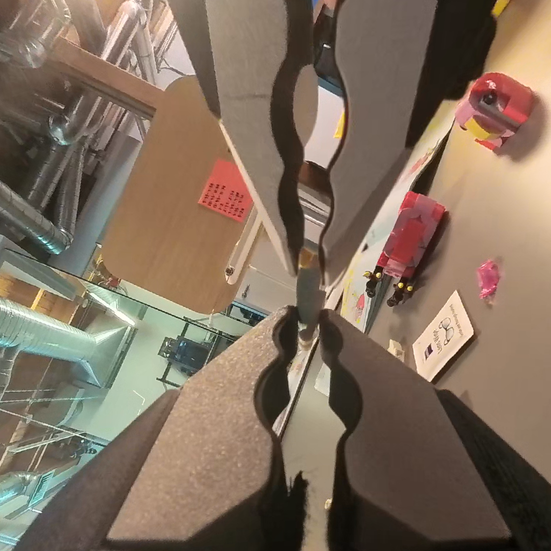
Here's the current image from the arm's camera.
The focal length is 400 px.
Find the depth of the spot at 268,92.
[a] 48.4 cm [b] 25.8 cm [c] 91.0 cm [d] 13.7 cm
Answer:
[d]
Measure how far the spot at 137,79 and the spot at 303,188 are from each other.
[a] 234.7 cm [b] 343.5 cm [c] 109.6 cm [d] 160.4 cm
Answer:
[a]
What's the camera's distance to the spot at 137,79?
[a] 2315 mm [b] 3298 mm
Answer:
[b]
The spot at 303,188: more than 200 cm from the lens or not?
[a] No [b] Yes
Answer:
[a]
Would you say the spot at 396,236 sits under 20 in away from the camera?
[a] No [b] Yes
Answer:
[b]
